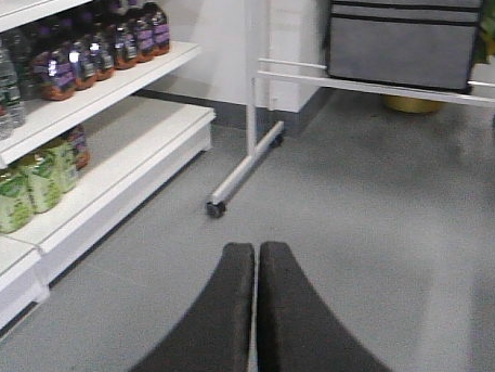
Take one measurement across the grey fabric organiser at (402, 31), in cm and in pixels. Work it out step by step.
True size ≈ 39.0 cm
Edges: (330, 26), (475, 36)
Size in the image = √((475 − 330)² + (36 − 26)²) = 145 px
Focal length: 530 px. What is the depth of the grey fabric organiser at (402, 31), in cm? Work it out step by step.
Distance = focal length × true size / size in the image = 530 × 39.0 / 145 = 142.6 cm
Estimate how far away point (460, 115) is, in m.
2.37
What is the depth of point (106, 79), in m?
1.65
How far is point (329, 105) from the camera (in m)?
2.49
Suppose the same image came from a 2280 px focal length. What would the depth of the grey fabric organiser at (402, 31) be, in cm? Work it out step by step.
Distance = focal length × true size / size in the image = 2280 × 39.0 / 145 = 613.2 cm
